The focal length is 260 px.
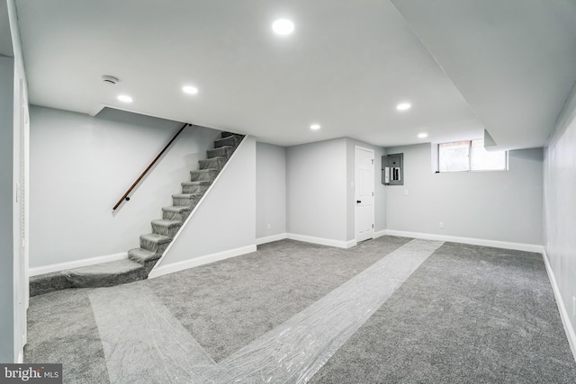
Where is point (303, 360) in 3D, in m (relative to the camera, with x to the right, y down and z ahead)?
(0.11, 1.19, 1.81)

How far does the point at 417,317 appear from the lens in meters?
2.42

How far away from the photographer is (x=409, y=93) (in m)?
2.80

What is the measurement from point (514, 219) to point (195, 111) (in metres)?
6.07

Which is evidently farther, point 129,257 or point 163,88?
point 129,257

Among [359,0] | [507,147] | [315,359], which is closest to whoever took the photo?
[359,0]

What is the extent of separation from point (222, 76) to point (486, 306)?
348cm

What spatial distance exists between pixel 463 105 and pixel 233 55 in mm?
2839

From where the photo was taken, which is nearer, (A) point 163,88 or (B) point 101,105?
(A) point 163,88

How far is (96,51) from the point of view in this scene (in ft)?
6.48

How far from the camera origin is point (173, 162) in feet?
14.5

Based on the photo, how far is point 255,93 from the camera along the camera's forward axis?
9.19 ft

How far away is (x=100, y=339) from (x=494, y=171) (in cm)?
667

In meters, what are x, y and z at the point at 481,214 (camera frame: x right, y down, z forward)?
(4.01, 0.47, 5.33)

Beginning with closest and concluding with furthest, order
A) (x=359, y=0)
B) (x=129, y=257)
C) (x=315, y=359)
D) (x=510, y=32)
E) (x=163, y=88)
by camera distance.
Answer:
(x=510, y=32), (x=359, y=0), (x=315, y=359), (x=163, y=88), (x=129, y=257)

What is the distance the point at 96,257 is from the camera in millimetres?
3607

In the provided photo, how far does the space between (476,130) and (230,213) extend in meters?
4.65

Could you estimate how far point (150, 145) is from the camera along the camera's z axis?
163 inches

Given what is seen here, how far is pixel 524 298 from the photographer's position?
111 inches

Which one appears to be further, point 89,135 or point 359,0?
point 89,135

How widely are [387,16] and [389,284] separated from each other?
2874 millimetres

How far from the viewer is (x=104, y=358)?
186 cm

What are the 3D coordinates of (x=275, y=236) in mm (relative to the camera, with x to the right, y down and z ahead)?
(-287, 1041, 6055)
